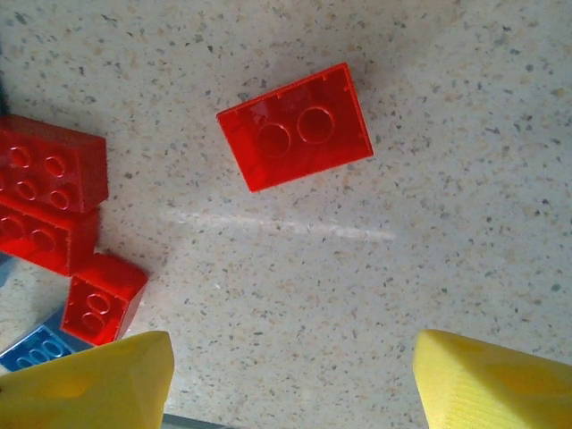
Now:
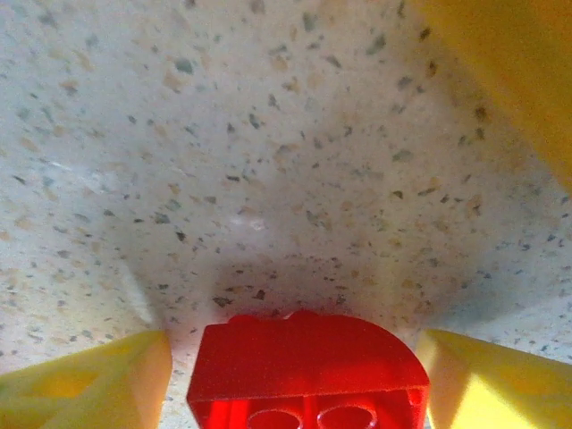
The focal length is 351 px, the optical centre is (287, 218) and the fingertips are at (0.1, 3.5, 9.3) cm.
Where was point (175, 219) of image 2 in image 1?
[205, 36]
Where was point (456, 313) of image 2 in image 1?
[395, 65]
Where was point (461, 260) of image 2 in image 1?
[379, 17]
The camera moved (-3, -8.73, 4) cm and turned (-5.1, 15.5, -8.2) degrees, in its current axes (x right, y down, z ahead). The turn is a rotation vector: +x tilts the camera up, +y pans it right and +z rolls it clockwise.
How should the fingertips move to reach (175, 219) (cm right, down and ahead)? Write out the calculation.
In image 1: (205, 36)
Lens distortion: small
Without the rotation = (205, 36) rotated by (5.1, -15.5, 8.2) degrees = (123, -46)
Parallax in y = -46 - 219 = -265 px
Pixels from centre = -46 - 218 = -264 px
Depth = (focal length * move down - pixels from centre * move ahead) / parallax = (351 * (-8.73) - (-264) * 4) / (-265) = (-3064.23 - (-1056)) / (-265) = -2008.23 / (-265) = 7.6 cm
Right of the camera = (x - centre x) * depth / focal length = (175 - 287) * 7.6 / 351 = -2.4 cm
Down from the camera = (y - centre y) * depth / focal length = (219 - 218) * 7.6 / 351 = 0.0 cm
Offset = (right, down, depth) - fingertips = (-2.4, 0.0, 7.6) - (0.1, 3.5, 9.3) = (-2.5, -3.5, -1.7) cm
Between the fingers? no
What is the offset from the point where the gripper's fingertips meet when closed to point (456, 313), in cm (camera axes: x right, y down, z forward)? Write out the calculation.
In image 1: (395, 65)
Lens distortion: small
Without the rotation = (395, 65) rotated by (5.1, -15.5, 8.2) degrees = (322, 46)
Parallax in y = 46 - 313 = -267 px
Pixels from centre = 46 - 218 = -172 px
Depth = (focal length * move down - pixels from centre * move ahead) / parallax = (351 * (-8.73) - (-172) * 4) / (-267) = (-3064.23 - (-688)) / (-267) = -2376.23 / (-267) = 8.9 cm
Right of the camera = (x - centre x) * depth / focal length = (456 - 287) * 8.9 / 351 = 4.3 cm
Down from the camera = (y - centre y) * depth / focal length = (313 - 218) * 8.9 / 351 = 2.4 cm
Offset = (right, down, depth) - fingertips = (4.3, 2.4, 8.9) - (0.1, 3.5, 9.3) = (4.2, -1.1, -0.4) cm
Between the fingers? maybe
